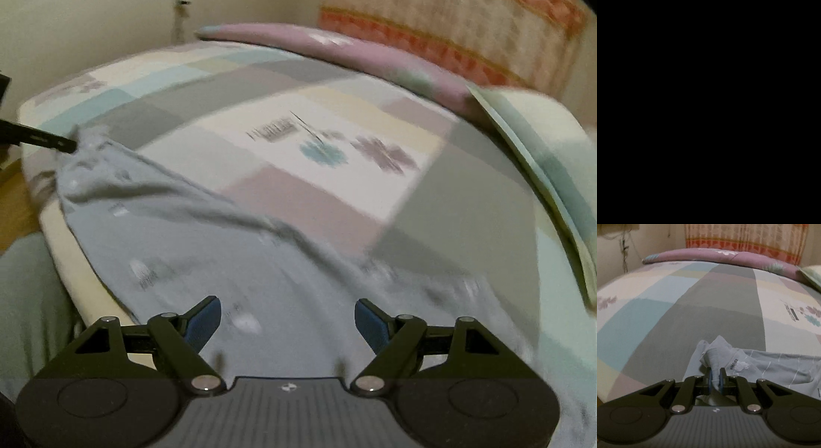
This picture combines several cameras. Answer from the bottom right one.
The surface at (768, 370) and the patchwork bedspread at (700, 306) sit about 9 inches from each other.
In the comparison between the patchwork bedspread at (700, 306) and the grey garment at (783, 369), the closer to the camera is the grey garment.
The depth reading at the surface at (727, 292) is 16 inches.
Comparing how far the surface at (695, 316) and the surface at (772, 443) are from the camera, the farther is the surface at (695, 316).
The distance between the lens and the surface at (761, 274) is 27 inches.
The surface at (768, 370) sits 7 inches from the camera.
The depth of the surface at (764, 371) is 7 inches.
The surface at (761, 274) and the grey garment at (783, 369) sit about 28 inches from each other.
